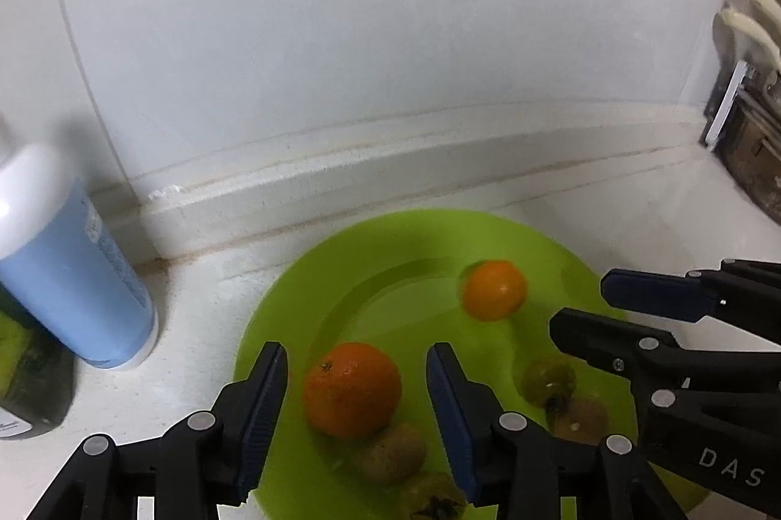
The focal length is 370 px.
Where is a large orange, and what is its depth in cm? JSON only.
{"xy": [351, 389], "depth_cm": 13.7}
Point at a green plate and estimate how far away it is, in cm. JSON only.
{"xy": [301, 319], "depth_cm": 18.8}
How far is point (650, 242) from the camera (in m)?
0.243
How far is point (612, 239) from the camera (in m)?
0.244
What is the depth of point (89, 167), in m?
0.177
